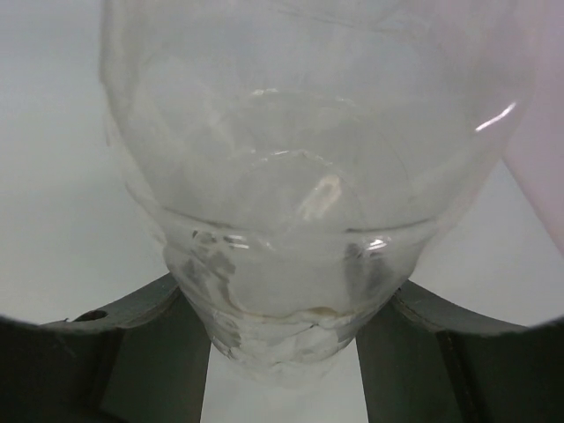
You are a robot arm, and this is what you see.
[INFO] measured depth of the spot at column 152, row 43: 32.3 cm.
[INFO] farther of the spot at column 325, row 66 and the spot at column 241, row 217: The spot at column 325, row 66.
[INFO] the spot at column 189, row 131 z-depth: 31.1 cm.
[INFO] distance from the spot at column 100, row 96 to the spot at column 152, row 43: 8.2 cm.
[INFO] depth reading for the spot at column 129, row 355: 6.3 cm.
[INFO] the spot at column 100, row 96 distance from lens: 28.0 cm.
